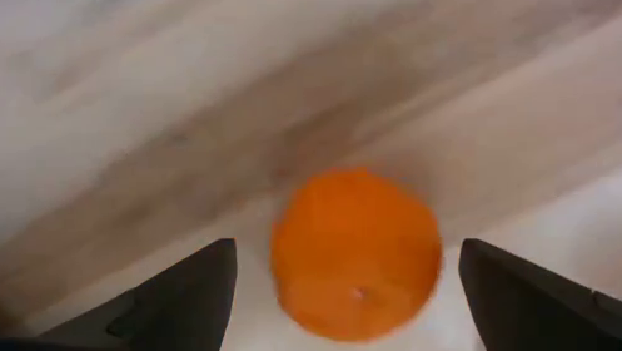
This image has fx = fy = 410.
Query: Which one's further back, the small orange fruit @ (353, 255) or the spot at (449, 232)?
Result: spot at (449, 232)
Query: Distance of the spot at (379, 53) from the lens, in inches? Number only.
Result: 4.0
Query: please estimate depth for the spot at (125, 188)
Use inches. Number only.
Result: 4.3
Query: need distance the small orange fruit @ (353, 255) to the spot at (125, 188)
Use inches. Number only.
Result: 2.5
